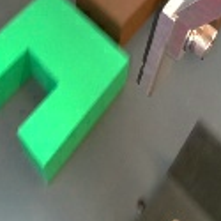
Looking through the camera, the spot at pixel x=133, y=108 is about 25.6 centimeters away.
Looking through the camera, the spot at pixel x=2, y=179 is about 21.8 centimeters away.
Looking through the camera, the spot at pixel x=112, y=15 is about 25.7 centimeters away.
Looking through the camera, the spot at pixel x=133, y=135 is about 24.6 centimeters away.
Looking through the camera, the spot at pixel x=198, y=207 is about 22.2 centimeters away.
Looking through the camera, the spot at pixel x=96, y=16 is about 27.2 centimeters away.
